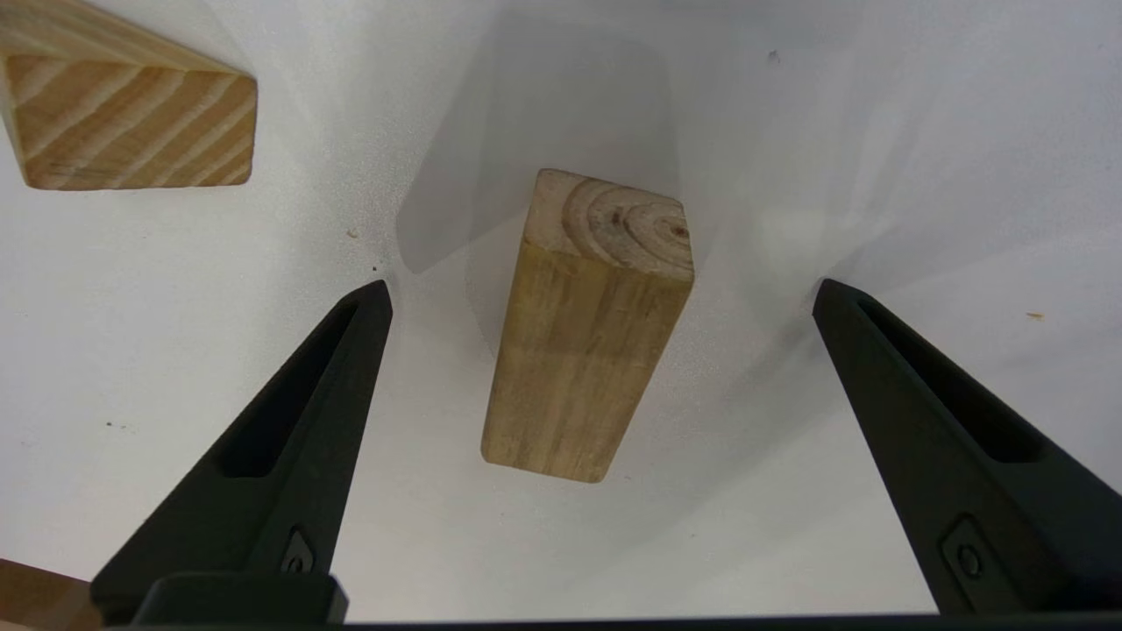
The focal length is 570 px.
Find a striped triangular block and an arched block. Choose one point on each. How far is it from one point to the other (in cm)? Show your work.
Striped triangular block: at (131, 114), depth ≈ 9.8 cm
Arched block: at (587, 324), depth ≈ 10.0 cm
Difference across the image ≈ 8.8 cm
Depth difference = 10.0 − 9.8 = 0.2 cm
Total distance = √(difference across the image² + depth difference²) = √(8.8² + 0.2²) = 8.8 cm
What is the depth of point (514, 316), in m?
0.101
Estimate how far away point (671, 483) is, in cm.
18.1
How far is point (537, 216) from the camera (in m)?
0.100
